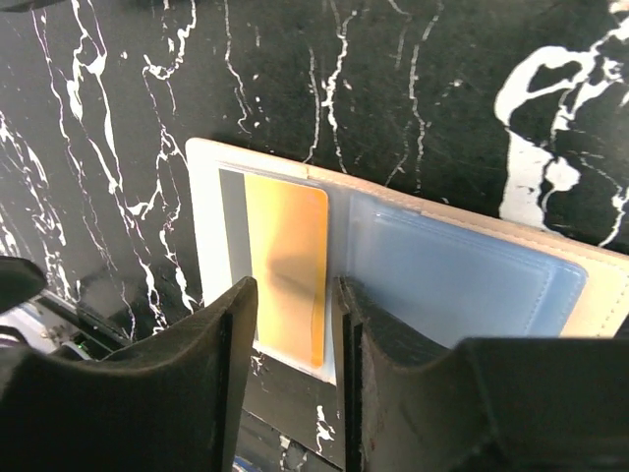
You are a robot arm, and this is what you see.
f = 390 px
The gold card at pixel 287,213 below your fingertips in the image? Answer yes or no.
no
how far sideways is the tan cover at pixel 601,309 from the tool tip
right: 85 mm
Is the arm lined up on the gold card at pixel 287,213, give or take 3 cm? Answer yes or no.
yes
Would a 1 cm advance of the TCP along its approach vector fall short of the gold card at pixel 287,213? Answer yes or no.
yes
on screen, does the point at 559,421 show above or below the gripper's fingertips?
below
